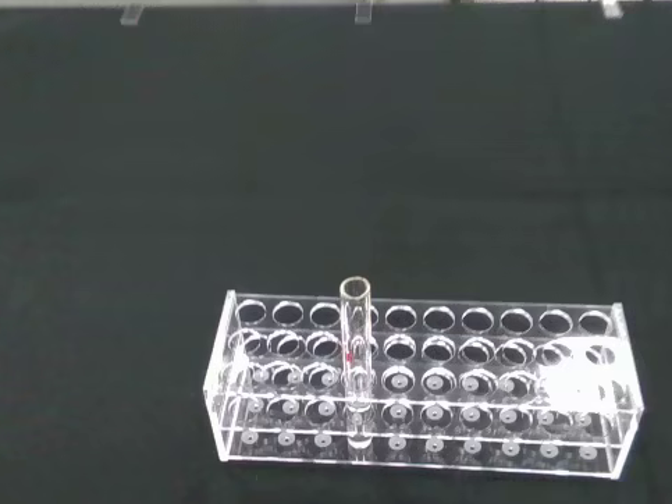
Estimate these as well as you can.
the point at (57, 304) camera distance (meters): 0.65
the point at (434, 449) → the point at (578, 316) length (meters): 0.13
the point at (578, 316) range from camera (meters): 0.55
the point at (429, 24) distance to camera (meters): 0.93
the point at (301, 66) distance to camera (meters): 0.88
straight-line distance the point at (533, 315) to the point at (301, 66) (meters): 0.43
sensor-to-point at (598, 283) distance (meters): 0.64
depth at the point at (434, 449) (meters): 0.54
